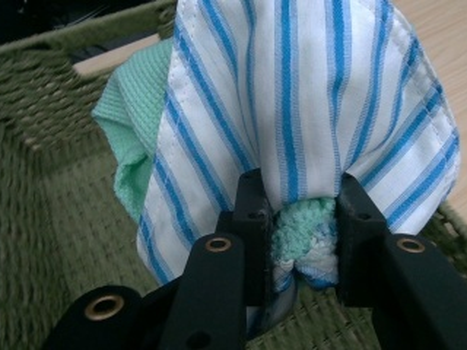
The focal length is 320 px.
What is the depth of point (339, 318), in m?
0.256
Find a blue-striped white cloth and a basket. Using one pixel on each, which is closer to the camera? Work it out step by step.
Blue-striped white cloth: at (307, 99), depth ≈ 8.3 cm
Basket: at (47, 228), depth ≈ 28.7 cm
Comparison: 8.3 < 28.7
Closer: blue-striped white cloth
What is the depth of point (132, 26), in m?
0.286
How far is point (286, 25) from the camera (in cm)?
8.3
